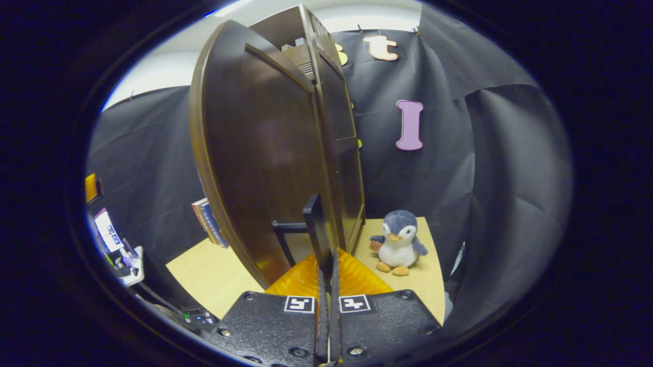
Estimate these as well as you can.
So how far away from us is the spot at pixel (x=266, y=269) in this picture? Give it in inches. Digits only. 4.6
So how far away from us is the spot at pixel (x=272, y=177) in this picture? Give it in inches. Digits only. 5.9
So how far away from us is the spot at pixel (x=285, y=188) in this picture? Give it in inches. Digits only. 6.9
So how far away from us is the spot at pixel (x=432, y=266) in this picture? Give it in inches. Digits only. 15.2
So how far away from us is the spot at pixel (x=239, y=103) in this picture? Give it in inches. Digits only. 3.9
